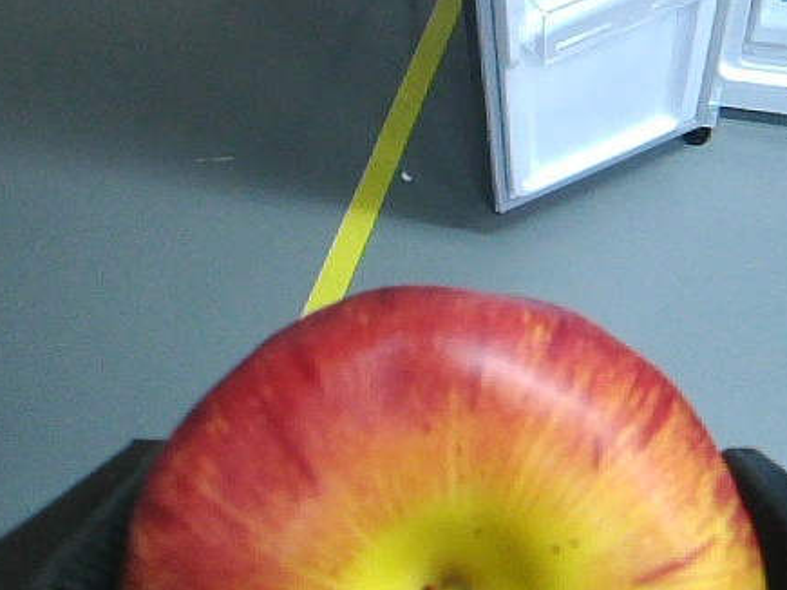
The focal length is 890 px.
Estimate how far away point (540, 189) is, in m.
1.375
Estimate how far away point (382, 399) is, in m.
0.095
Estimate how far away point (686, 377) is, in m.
1.272
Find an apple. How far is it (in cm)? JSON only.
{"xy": [445, 523], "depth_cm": 9.4}
